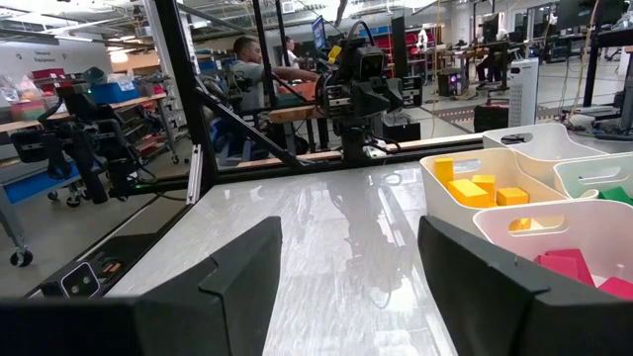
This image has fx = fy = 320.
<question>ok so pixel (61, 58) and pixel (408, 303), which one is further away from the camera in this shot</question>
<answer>Pixel (61, 58)</answer>
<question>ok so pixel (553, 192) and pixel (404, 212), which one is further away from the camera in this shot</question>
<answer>Pixel (404, 212)</answer>
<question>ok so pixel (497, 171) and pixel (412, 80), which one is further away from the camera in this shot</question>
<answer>Pixel (412, 80)</answer>
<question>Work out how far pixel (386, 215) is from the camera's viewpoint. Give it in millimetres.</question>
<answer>553 millimetres</answer>
